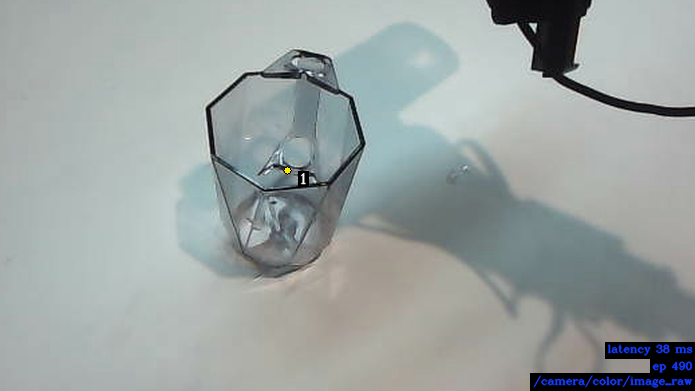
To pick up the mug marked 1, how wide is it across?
~3.0in
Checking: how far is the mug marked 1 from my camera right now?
~15.4in
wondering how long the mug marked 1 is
~4.6in
